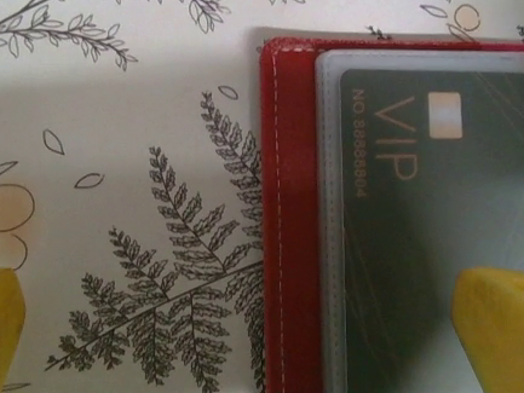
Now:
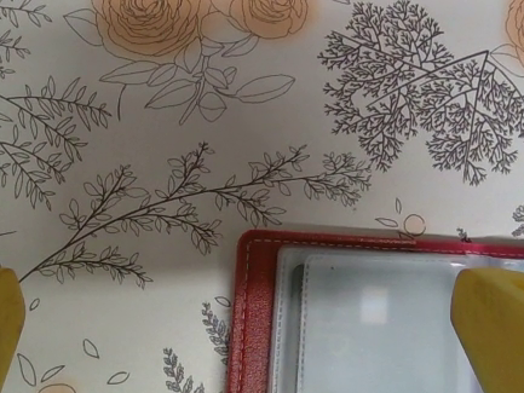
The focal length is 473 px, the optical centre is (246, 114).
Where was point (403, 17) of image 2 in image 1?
out of view
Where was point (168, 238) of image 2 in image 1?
[159, 9]
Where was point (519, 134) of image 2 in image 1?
out of view
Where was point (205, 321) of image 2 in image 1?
[204, 115]
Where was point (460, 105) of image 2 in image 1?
out of view
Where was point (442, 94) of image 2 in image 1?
out of view
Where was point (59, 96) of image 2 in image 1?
out of view
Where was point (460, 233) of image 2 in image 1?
[521, 33]
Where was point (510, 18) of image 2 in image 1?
out of view
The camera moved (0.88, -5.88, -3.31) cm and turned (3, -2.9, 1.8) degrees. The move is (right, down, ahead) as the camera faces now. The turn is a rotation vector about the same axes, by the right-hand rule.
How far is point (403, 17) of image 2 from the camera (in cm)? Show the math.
In image 1: out of view, so can't triangulate
Estimated depth ≈ 16.7 cm
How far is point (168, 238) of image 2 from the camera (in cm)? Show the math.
In image 1: (159, 9)
Lens distortion: small
With the camera's turn undone = (159, 9) rotated by (-3, 2.9, -1.8) degrees = (181, 38)
Disparity in y = 38 − 238 = -200 px
Pixels from centre = 38 − 114 = -76 px
Depth = (focal length × move down − pixels from centre × move ahead) ÷ disparity = (473 × (-5.88) − (-76) × (-3.31)) ÷ (-200) = (-2781.24 − 251.56) ÷ (-200) = -3032.8 ÷ (-200) = 15.2 cm
